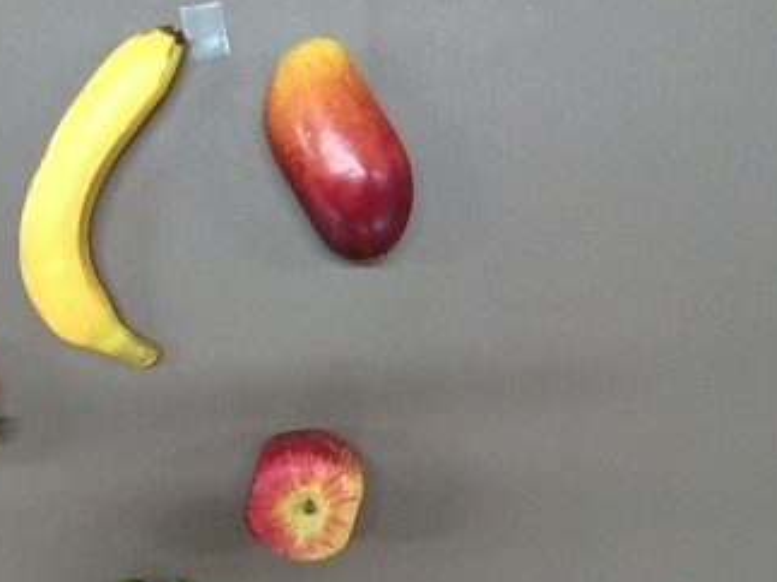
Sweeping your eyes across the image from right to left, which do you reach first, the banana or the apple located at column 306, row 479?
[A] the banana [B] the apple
B
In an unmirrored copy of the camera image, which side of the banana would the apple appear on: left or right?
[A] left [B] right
B
